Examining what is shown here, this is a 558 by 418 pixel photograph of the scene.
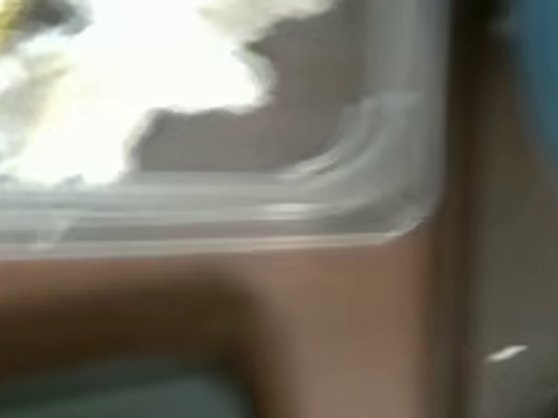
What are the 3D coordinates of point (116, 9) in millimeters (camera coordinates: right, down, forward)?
(-41, -52, 242)

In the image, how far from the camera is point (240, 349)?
278mm

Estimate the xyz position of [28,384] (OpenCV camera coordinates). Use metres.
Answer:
(-0.076, 0.055, 0.284)

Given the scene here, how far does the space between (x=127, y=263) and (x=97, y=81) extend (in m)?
0.060

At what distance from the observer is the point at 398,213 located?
27.1 cm

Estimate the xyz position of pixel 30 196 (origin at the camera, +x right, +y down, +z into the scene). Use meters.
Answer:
(-0.075, -0.003, 0.289)

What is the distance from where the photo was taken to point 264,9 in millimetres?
259

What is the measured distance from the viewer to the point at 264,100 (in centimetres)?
28.2

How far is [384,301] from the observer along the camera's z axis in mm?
272

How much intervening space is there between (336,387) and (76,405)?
0.081 metres

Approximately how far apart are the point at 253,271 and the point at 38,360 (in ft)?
0.239

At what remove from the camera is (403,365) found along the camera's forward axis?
0.269 metres

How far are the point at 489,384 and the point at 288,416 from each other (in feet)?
0.209

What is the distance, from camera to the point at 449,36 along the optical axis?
10.88 inches

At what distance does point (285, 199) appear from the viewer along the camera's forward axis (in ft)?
0.908

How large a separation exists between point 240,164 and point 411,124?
5.5 centimetres

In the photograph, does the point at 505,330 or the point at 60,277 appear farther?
the point at 60,277

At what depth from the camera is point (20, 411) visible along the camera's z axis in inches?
11.14

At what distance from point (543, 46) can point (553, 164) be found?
39 millimetres
